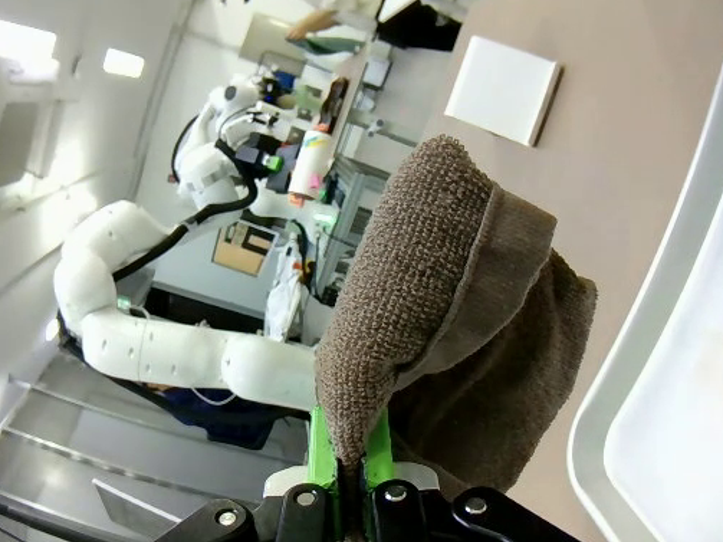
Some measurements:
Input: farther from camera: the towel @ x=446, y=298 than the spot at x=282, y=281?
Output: No.
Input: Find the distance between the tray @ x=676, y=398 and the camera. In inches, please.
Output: ~11.6 in.
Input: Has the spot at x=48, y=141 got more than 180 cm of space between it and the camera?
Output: Yes.
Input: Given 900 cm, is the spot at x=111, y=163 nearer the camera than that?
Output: Yes.
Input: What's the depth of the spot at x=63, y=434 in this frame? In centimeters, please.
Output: ~322.1 cm.
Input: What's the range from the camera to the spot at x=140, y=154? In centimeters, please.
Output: ~493.7 cm.
